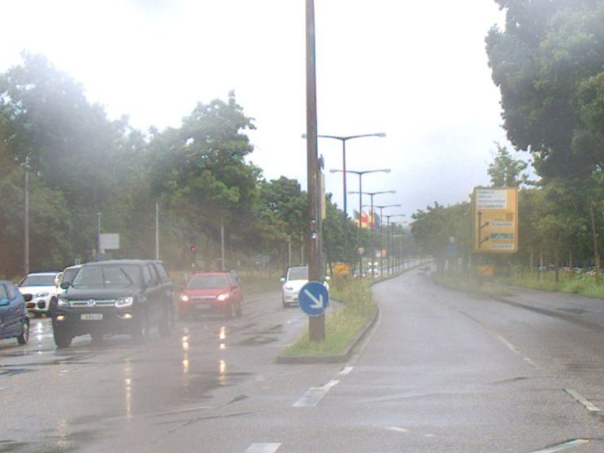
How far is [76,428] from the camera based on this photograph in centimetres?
1349

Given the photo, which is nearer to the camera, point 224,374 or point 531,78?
point 224,374

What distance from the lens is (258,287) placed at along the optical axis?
23.7 m

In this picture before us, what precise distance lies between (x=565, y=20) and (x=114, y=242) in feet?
119

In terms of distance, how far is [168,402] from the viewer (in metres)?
23.4

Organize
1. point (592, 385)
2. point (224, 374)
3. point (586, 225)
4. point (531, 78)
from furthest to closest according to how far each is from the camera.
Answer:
point (586, 225), point (531, 78), point (224, 374), point (592, 385)

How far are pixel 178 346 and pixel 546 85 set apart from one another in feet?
65.5

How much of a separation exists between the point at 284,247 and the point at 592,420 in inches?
439

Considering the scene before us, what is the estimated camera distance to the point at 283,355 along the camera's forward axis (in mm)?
23607

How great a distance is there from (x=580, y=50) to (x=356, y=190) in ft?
59.9

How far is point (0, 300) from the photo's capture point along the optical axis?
97.6ft

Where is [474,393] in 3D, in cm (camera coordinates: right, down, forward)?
(214, 197, 1624)

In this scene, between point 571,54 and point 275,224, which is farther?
point 571,54

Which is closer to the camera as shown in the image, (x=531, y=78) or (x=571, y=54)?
(x=571, y=54)

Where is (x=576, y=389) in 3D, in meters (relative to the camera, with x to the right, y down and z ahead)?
(3.67, 2.09, 17.41)

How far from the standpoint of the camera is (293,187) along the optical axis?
2372 centimetres

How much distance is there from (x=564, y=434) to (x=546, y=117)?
115ft

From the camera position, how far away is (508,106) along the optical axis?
2001 inches

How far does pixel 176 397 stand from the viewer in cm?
2345

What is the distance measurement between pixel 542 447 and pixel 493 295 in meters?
61.2

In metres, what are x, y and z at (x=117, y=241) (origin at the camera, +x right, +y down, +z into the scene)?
(-9.71, 0.74, 71.86)

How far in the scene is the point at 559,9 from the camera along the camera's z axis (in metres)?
47.4

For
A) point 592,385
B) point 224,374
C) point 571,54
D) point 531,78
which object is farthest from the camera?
point 531,78
